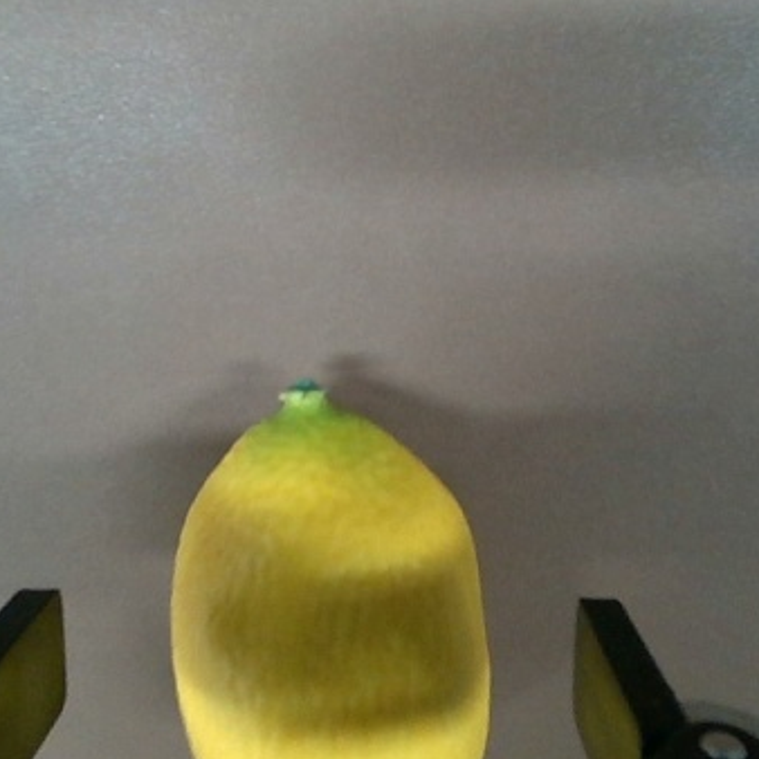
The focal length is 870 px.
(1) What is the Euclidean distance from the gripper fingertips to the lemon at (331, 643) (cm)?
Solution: Approximately 2cm.
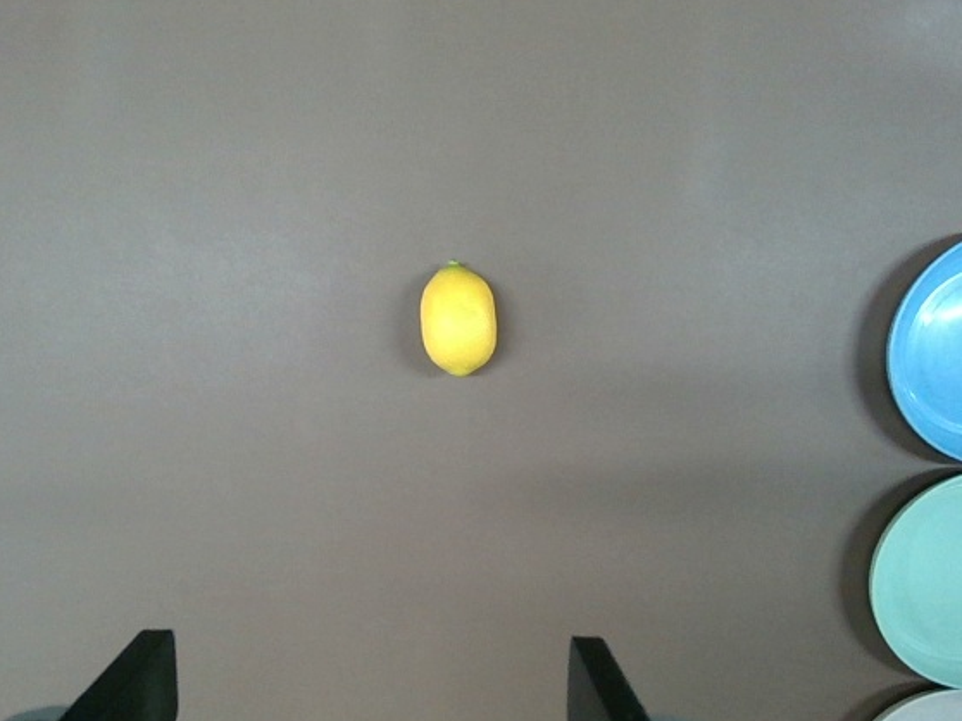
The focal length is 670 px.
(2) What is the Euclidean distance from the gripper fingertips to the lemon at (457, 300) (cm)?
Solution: Approximately 39cm.
